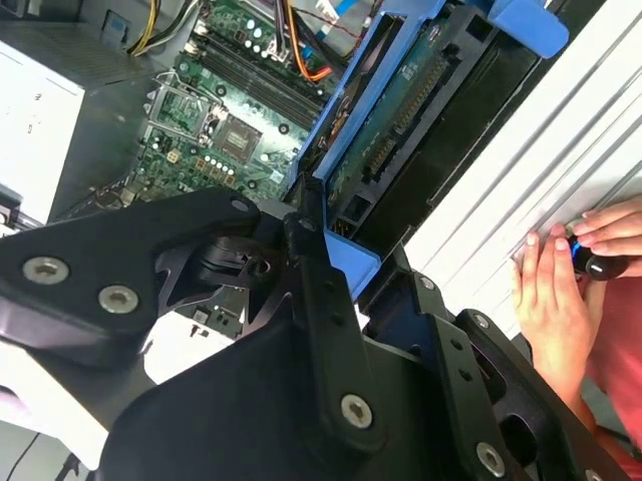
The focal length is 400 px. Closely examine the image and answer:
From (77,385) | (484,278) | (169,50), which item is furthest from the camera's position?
(484,278)

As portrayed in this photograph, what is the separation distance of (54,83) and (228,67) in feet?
0.538

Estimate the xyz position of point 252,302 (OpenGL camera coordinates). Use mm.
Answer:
(-19, -18, -113)

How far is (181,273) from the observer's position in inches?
4.02

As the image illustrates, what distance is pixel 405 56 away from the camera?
5.16 inches

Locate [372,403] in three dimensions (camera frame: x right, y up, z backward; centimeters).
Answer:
(0.9, -2.8, -6.8)

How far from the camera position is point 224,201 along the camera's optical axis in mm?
109

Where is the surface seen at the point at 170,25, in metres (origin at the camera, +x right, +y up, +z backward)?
(-0.149, 0.212, -0.393)

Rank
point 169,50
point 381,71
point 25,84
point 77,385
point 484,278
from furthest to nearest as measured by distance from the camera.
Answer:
point 484,278 > point 169,50 > point 25,84 > point 381,71 > point 77,385

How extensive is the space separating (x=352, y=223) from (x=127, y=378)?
0.087 meters

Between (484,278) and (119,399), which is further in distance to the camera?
(484,278)

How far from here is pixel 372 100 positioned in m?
0.140

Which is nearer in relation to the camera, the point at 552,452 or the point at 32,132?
the point at 552,452

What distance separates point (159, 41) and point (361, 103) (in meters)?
0.329

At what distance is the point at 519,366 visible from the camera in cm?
10.7

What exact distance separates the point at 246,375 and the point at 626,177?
0.528 m

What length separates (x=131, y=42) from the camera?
0.406 metres

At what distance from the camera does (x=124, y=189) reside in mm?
449

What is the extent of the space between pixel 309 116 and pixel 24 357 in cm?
38.1

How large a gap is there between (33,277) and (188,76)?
0.395 m

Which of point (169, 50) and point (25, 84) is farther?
point (169, 50)

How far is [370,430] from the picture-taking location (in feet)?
0.207

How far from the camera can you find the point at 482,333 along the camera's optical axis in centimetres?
11.7
